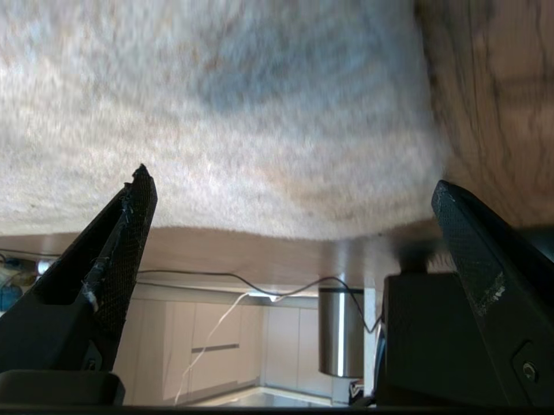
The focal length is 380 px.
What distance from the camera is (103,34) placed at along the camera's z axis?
11.8cm

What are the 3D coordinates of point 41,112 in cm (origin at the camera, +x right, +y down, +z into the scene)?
(-10.3, -4.1, 15.9)

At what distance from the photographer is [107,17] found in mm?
112

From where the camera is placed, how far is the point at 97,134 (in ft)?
0.58

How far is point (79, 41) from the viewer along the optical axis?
120 millimetres

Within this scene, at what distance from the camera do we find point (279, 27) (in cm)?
11.3

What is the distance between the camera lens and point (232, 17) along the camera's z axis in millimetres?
110

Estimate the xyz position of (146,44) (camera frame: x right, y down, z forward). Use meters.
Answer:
(-0.043, -0.054, 0.121)

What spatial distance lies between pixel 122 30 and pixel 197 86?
33 mm

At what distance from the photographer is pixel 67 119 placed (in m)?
0.16

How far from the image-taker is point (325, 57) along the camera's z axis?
0.12 meters

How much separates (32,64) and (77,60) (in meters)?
0.02

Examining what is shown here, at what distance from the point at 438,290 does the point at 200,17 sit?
1.137 feet

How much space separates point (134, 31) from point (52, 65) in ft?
0.13

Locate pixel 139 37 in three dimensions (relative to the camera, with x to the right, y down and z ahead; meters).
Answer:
(-0.045, -0.055, 0.119)

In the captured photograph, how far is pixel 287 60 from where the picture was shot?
0.416 ft

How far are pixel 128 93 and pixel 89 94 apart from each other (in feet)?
0.05
